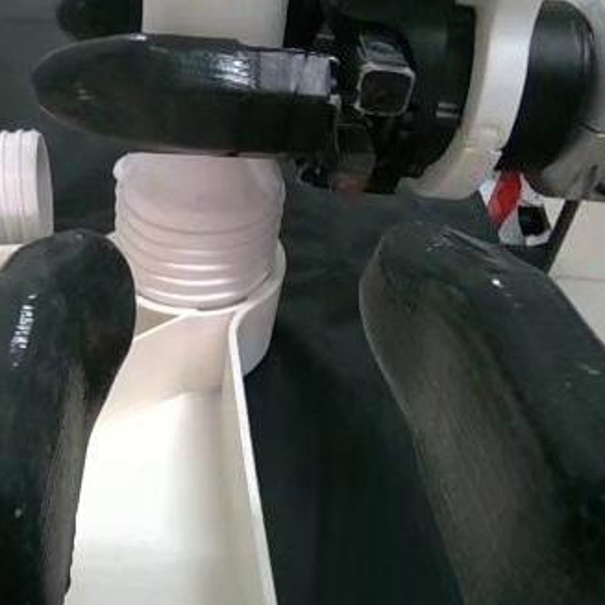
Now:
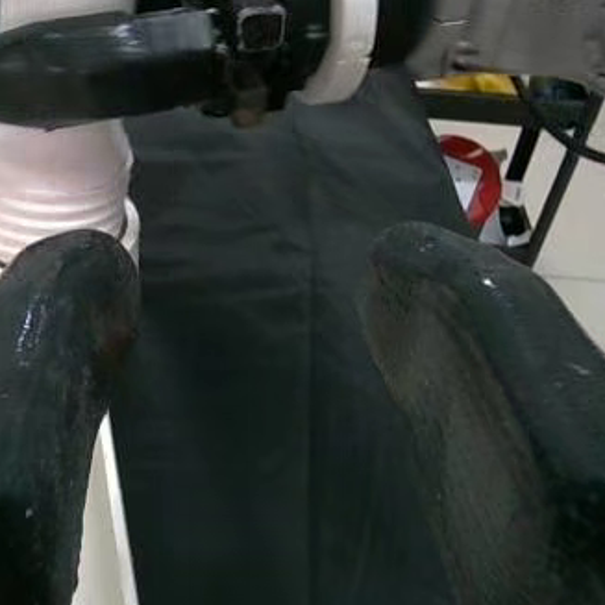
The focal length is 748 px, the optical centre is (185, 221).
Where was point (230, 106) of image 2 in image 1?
moved
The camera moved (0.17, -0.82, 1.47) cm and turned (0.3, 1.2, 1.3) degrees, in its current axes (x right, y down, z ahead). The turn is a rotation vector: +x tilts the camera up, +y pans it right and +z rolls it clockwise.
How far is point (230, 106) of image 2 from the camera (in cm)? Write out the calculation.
In image 1: it moved, so can't triangulate
Estimated depth ≈ 20.9 cm
